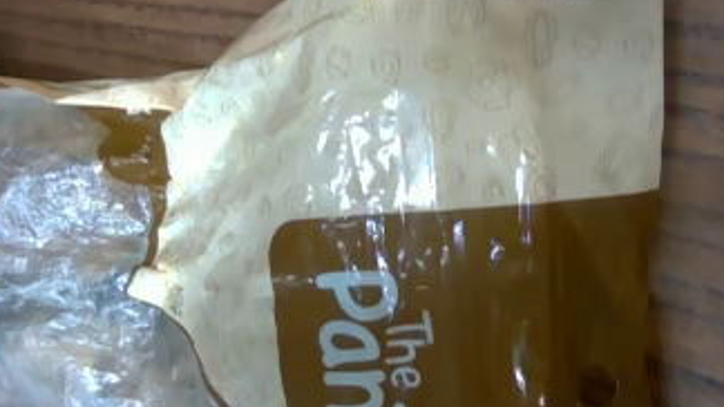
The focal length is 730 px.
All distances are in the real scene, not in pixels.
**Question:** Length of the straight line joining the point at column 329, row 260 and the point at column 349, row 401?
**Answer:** About 2.4 cm apart.

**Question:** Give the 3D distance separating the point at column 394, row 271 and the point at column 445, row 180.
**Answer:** Somewhere around 1.7 cm.

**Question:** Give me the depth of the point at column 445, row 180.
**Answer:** Estimated at 11.5 cm.

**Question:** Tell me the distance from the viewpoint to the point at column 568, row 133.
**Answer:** It's 11.4 cm away.

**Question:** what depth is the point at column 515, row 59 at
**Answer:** The depth is 11.3 cm.

